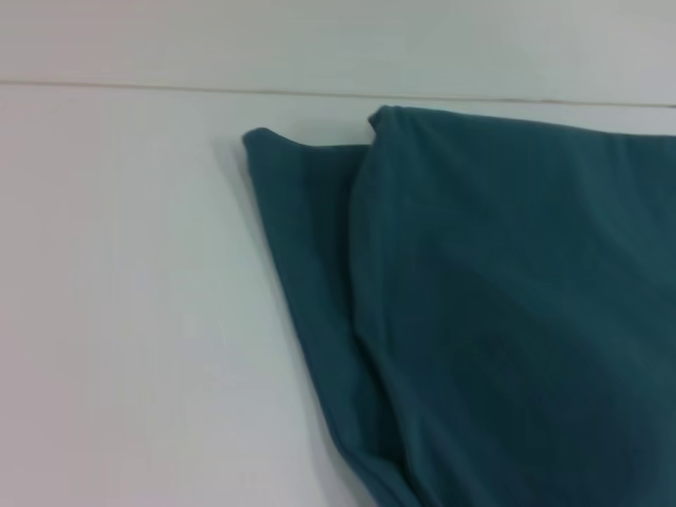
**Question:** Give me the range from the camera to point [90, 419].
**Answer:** 19.7 centimetres.

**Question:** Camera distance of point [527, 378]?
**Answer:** 23.7 centimetres.

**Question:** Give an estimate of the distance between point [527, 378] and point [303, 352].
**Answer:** 8.2 centimetres.

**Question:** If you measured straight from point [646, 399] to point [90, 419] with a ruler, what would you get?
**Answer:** 19.6 centimetres.

